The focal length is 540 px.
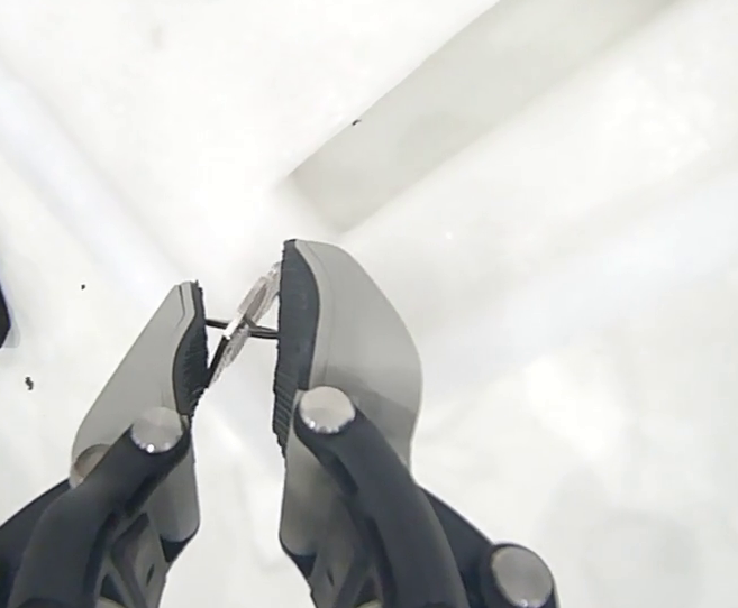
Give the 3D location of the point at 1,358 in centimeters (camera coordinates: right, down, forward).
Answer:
(-17.4, 2.7, 22.6)

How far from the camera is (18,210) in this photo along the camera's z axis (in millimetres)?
193

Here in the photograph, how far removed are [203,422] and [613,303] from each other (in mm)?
160

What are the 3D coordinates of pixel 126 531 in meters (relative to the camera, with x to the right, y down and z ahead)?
(-0.034, 0.032, 0.071)

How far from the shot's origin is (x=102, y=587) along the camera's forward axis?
0.064m

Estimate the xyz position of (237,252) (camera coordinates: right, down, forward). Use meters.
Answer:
(-0.048, -0.017, 0.187)

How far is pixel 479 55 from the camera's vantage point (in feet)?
0.400

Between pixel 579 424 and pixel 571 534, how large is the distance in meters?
0.049

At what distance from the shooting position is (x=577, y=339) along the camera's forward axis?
179 millimetres

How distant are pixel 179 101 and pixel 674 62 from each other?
11.1 cm

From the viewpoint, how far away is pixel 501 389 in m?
0.192

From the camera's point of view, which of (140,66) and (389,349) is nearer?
(389,349)

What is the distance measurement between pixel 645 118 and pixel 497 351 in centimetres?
6.8

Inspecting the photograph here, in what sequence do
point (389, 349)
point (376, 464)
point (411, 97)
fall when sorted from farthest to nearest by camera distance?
point (411, 97) > point (389, 349) > point (376, 464)

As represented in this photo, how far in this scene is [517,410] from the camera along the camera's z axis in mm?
195

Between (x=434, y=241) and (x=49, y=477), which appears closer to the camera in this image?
(x=434, y=241)

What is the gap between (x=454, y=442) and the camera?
20.5cm

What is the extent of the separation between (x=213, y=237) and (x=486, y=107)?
0.104 meters

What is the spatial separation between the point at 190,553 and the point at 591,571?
0.178 m

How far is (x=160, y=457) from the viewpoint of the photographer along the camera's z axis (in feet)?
0.257

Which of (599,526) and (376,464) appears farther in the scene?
(599,526)

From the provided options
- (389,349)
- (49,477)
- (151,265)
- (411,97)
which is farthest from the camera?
(49,477)

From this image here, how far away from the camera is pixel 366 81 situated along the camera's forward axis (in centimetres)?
12.6
